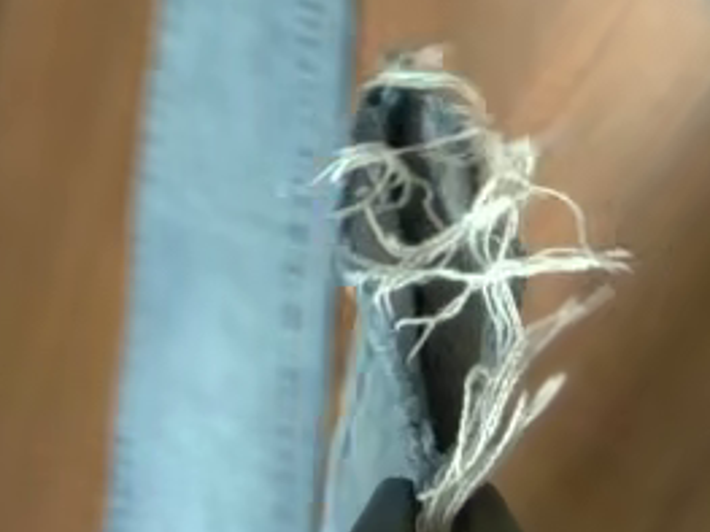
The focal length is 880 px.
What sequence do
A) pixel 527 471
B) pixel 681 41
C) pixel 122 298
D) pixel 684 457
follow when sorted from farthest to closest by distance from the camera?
pixel 122 298, pixel 527 471, pixel 684 457, pixel 681 41

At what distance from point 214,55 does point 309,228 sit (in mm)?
115

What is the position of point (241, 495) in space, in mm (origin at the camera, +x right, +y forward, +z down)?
(-71, 581, 146)

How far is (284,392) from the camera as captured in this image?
0.533 metres

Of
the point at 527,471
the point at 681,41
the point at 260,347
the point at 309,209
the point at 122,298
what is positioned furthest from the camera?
the point at 122,298

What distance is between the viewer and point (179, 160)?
0.544m

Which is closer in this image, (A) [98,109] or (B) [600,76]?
(B) [600,76]

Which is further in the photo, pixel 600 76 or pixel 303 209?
pixel 303 209

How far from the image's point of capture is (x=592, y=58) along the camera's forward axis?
0.364 meters

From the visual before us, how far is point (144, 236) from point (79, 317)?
10.6 cm

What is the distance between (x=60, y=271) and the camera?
25.61 inches

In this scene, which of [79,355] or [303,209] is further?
[79,355]

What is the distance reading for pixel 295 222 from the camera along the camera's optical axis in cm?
49.6

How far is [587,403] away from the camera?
406 millimetres

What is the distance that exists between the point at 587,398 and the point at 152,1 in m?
0.340

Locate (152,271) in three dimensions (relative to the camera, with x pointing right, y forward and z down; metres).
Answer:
(-0.130, 0.586, 0.002)

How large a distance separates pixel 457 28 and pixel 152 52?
0.218 m

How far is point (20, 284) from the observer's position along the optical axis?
2.258ft

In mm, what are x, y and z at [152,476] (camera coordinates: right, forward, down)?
(-140, 638, 146)

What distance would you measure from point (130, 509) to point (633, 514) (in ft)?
1.291

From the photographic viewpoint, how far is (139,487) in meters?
0.650

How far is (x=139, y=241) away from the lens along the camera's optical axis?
58.7 cm

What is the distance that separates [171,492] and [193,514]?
23 mm
